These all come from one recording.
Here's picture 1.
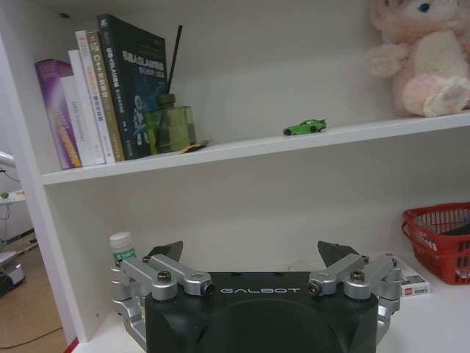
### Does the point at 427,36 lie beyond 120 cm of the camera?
No

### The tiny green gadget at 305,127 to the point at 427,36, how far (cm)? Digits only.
29.8

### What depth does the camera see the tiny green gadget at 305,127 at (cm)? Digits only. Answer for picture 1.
54.0

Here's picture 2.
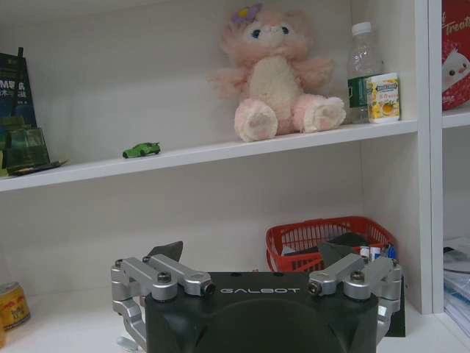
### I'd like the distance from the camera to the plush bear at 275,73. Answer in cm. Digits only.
55.5

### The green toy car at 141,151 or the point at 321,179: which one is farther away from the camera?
point at 321,179

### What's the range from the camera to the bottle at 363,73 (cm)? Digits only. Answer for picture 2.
52.5

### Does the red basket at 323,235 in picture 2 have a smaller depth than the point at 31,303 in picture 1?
Yes

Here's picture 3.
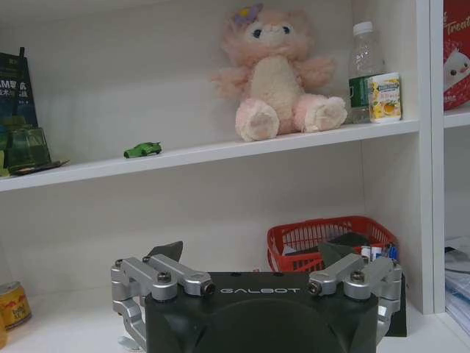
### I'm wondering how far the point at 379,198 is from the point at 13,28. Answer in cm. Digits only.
91.3

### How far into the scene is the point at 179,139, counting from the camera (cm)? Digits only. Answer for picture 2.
70.3

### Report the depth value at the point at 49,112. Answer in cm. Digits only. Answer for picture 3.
70.0

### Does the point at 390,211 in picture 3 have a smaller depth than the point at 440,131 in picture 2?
No

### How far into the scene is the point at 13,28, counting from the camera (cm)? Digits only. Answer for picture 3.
65.9

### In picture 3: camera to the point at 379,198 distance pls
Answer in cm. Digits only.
63.5

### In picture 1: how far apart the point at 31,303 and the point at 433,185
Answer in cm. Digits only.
281.4

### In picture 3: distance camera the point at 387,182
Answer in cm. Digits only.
58.5

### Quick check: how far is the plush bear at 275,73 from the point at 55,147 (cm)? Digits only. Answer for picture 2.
56.6

